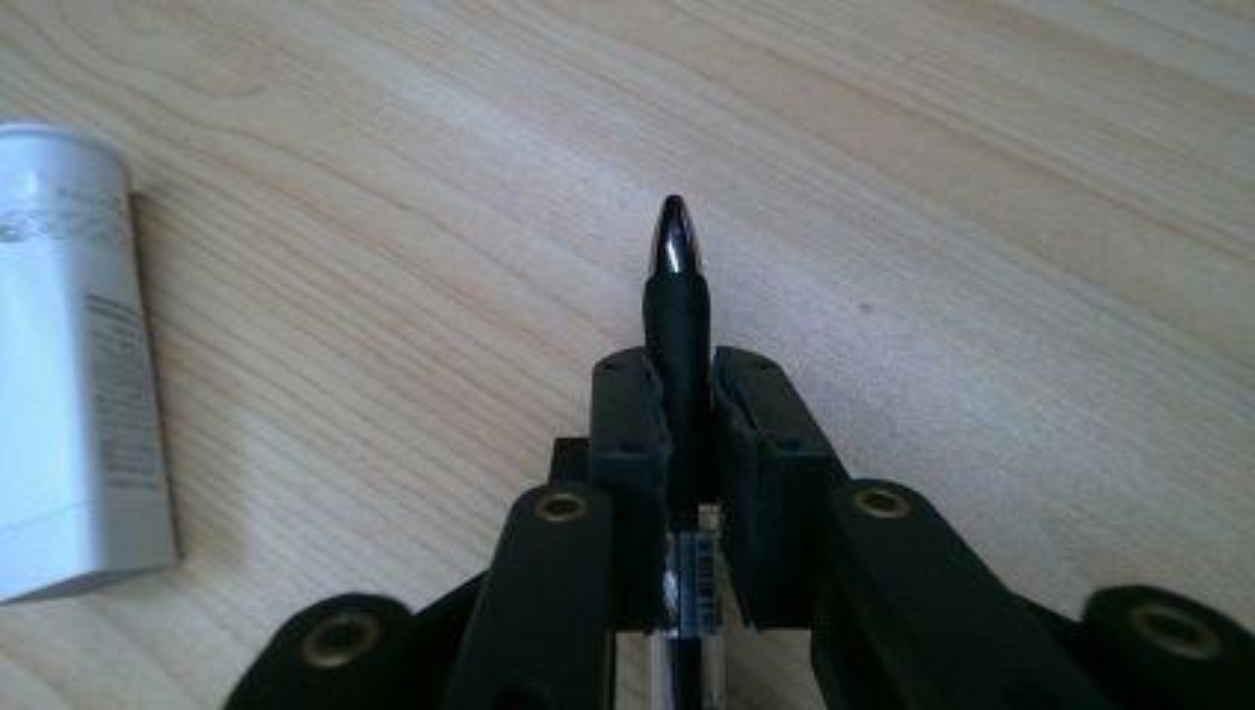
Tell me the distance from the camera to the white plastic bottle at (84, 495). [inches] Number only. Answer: 4.2
